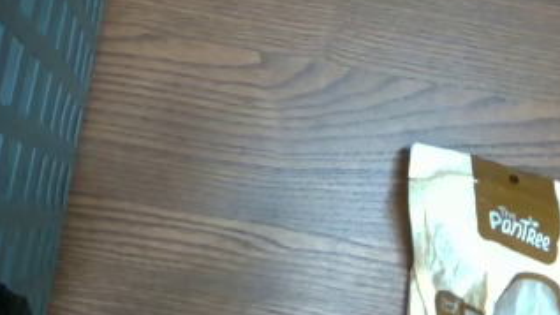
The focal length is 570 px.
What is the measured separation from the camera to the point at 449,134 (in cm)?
41.6

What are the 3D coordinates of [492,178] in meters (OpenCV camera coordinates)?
(0.146, 0.014, 0.391)

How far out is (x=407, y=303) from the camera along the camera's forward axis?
1.298 ft

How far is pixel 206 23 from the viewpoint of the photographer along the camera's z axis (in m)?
0.412

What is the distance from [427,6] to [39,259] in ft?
1.034

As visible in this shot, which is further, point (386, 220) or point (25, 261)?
point (386, 220)

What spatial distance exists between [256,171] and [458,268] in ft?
0.487

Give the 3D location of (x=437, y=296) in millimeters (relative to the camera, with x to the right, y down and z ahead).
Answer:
(104, 91, 379)

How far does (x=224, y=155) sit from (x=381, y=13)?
158 millimetres

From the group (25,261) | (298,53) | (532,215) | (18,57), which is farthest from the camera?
(298,53)

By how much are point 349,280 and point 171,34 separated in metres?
0.214

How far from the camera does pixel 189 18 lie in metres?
0.411

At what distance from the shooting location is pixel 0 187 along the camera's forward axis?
0.754ft

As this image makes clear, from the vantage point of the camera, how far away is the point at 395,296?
0.400 m

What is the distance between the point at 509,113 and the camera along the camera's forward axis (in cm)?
42.1

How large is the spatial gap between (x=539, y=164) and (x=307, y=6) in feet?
0.684

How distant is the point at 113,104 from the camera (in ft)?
1.314

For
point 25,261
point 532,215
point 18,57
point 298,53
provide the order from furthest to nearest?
1. point 298,53
2. point 532,215
3. point 25,261
4. point 18,57

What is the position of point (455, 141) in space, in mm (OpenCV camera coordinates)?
(128, -12, 415)

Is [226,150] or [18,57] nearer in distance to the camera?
[18,57]

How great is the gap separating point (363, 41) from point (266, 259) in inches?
6.78

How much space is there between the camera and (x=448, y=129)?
0.416 meters
